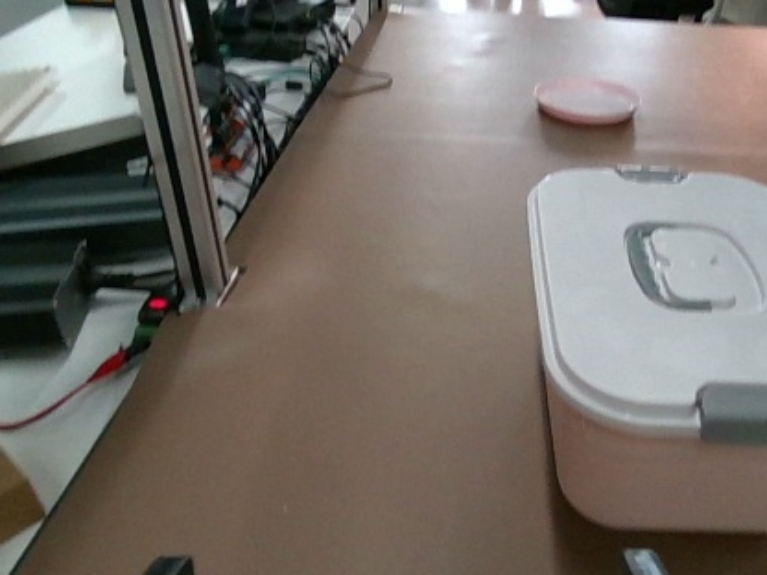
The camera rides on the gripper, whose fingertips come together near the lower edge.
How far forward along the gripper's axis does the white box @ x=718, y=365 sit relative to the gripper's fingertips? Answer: 28.7 centimetres
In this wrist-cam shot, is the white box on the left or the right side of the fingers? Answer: right
